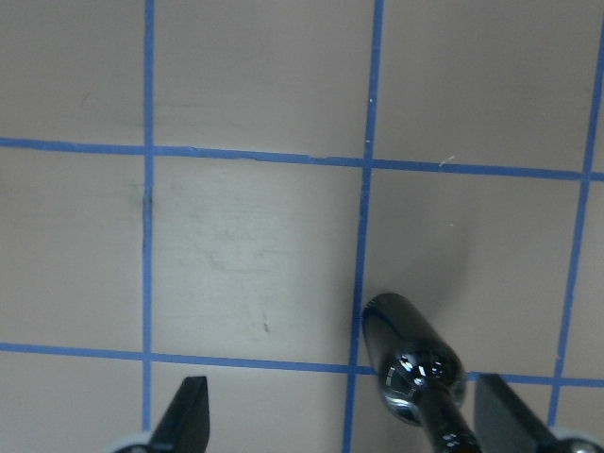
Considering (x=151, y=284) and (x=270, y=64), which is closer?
(x=270, y=64)

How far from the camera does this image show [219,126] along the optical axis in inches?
18.76

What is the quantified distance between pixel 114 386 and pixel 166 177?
25.6 centimetres

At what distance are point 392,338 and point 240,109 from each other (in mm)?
283

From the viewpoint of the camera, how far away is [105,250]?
0.495m

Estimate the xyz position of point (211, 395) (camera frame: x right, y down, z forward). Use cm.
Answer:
(-11.1, 20.1, 51.6)

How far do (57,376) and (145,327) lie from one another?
4.89 inches

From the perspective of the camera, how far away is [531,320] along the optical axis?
0.501m

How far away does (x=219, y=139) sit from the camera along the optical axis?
1.569 feet

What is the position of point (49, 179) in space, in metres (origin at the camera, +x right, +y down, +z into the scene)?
(-0.286, -0.051, 0.485)

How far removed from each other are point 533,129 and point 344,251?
0.244m

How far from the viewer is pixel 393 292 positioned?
0.498 meters

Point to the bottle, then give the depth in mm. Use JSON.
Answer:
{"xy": [415, 374], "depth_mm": 336}

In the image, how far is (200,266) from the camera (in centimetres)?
49.6

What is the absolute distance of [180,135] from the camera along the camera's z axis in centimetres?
47.8

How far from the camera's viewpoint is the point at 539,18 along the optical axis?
459 mm

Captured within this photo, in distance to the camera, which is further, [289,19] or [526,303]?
[526,303]
